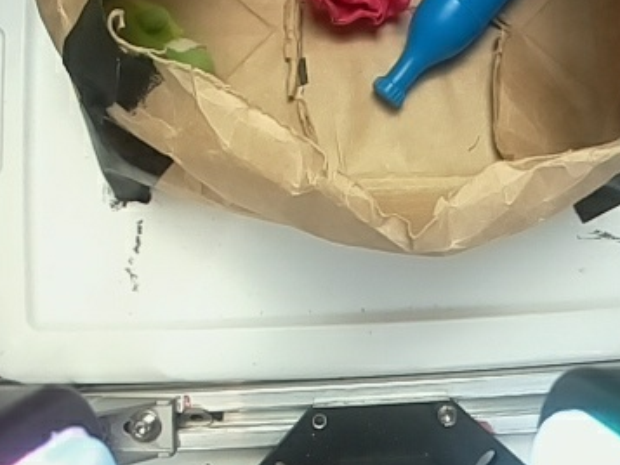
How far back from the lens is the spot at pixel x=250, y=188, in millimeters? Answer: The camera is 183 mm from the spot at pixel x=250, y=188.
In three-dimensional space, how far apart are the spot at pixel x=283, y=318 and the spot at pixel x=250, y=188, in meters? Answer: approx 0.116 m
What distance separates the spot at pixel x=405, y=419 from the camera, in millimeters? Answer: The depth is 266 mm.
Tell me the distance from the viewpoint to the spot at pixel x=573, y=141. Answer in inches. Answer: The camera is 11.1 in from the spot at pixel x=573, y=141.
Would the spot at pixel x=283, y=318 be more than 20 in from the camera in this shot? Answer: no
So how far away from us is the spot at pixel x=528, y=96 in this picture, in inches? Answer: It's roughly 11.2 in from the lens.
